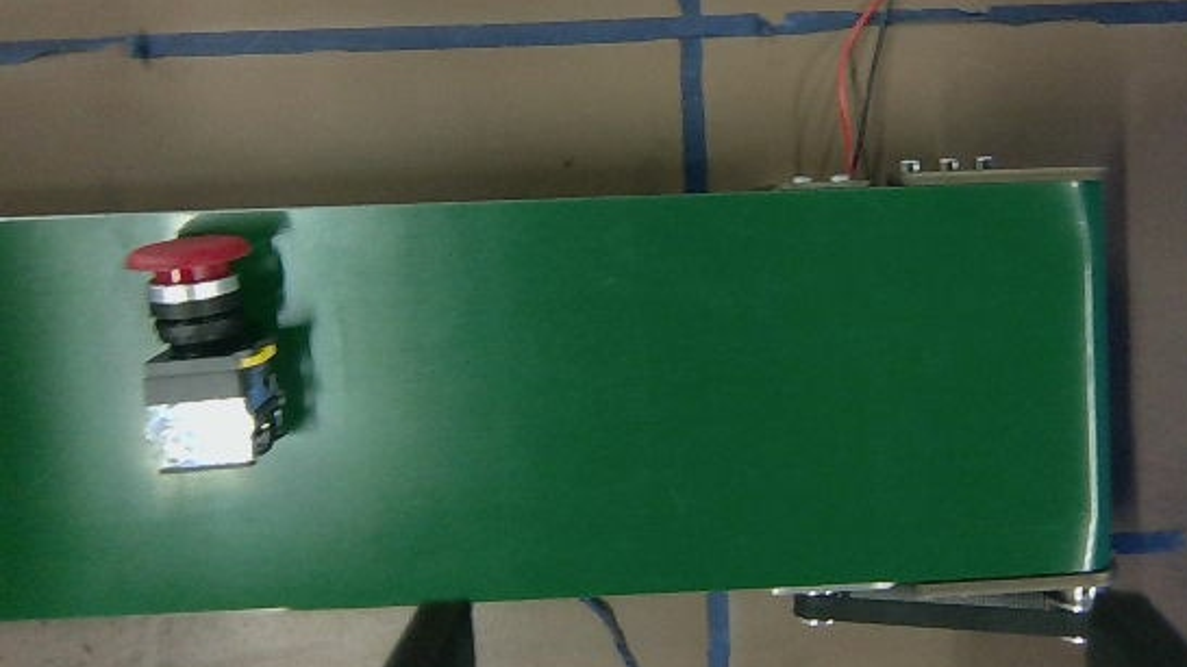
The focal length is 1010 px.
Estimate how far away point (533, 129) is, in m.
0.44
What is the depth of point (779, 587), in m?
0.38
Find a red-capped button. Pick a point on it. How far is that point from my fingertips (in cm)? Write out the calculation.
Where the fingertips would meet: at (774, 620), depth ≈ 16.0 cm
Red-capped button: at (201, 257), depth ≈ 35.5 cm
Forward = object depth - fingertip depth = 35.5 - 16.0 = 19.5 cm
Right of the fingertips ≈ -18.7 cm
Down from the fingertips ≈ -5.7 cm
Total distance = sqrt(forward^2 + right^2 + down^2) = sqrt(19.5^2 + (-18.7)^2 + (-5.7)^2) = 27.6 cm
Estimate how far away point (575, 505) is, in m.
0.38
